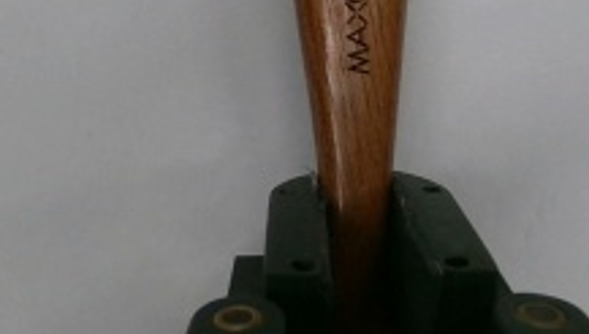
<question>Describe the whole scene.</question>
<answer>A glossy brown wooden handle with dark lettering starting "MAX" runs down from the top edge to between two dark gripper jaws. The jaws have small holes, and there are rounded parts with brass-coloured rings in the bottom corners. The background is plain and pale grey.</answer>
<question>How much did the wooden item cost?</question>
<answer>The photo can't tell me that.</answer>
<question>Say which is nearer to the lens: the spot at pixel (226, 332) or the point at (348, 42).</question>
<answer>the spot at pixel (226, 332)</answer>
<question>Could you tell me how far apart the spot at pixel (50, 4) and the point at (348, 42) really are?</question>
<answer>67 millimeters</answer>
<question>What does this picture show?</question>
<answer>It shows a brown wooden handle between the dark jaws of a gripper, against a plain pale grey background.</answer>
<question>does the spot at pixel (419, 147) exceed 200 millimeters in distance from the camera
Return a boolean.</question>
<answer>false</answer>
